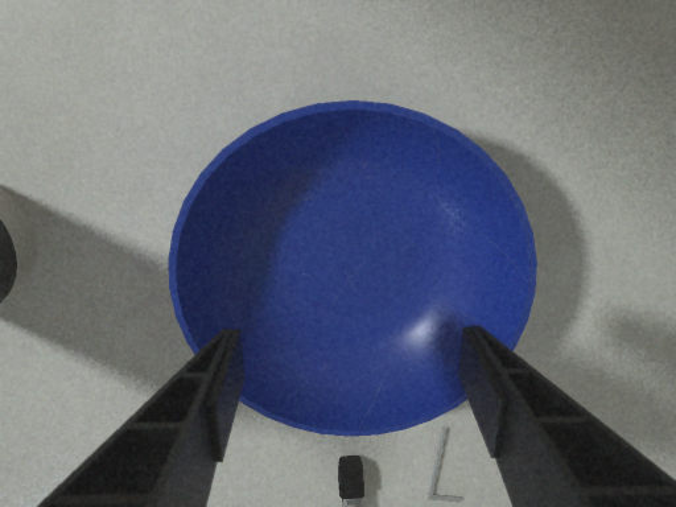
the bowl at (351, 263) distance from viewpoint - 232 mm
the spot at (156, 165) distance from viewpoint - 221 mm
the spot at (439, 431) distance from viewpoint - 272 mm
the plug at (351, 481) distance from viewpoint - 270 mm
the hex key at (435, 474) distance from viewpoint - 279 mm
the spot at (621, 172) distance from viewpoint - 218 mm
